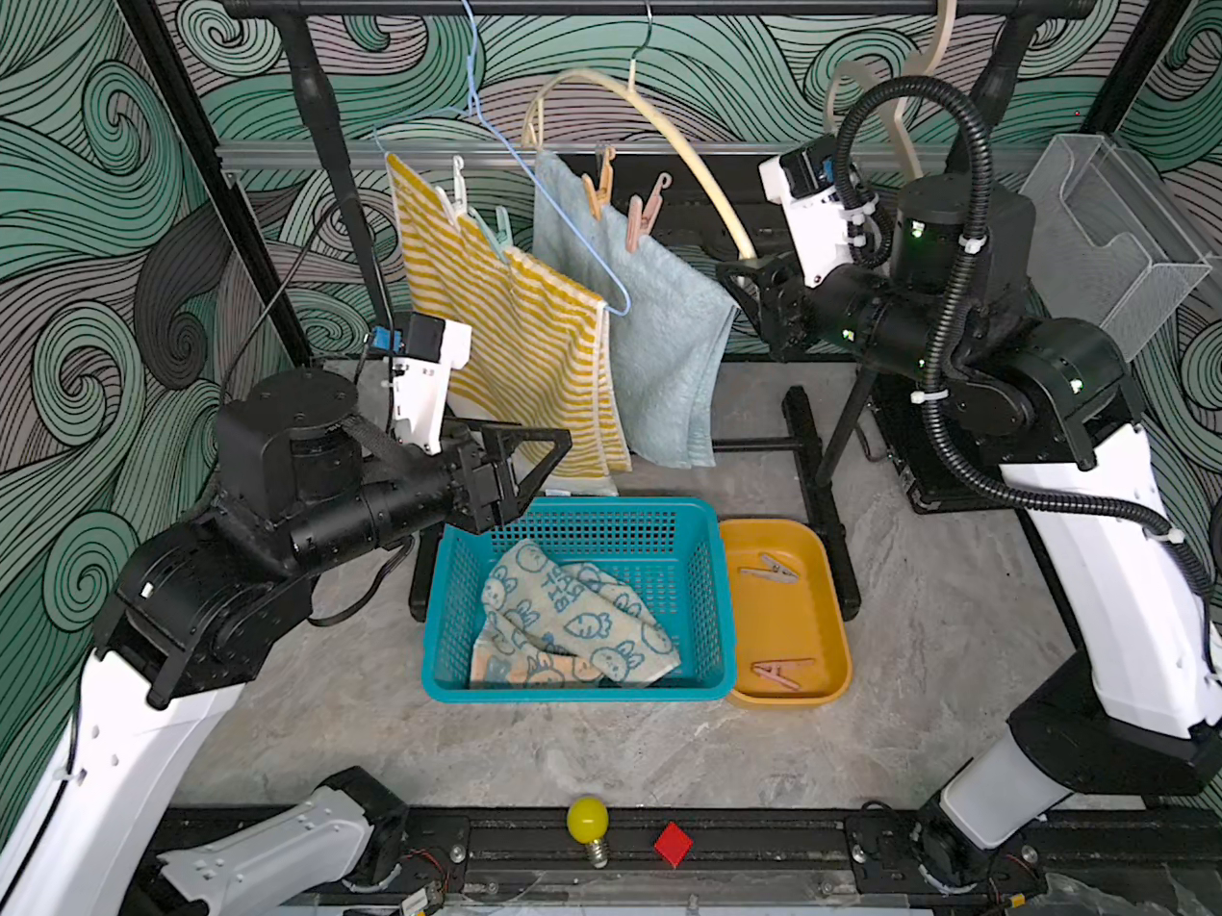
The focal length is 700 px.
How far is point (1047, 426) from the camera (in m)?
0.378
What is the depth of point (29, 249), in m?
0.686
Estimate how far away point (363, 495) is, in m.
0.430
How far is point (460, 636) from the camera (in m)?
0.866
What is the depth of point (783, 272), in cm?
50.0
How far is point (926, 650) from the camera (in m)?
0.901
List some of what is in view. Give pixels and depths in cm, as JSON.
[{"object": "bunny pattern towel", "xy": [548, 623], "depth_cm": 88.0}, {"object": "black base rail", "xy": [474, 857], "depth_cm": 75.3}, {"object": "green clothespin", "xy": [503, 235], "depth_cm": 67.0}, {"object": "teal perforated plastic basket", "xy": [669, 552], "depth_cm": 97.0}, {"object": "yellow plastic tray", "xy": [792, 637], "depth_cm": 90.3}]
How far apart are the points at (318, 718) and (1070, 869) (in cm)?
85.2
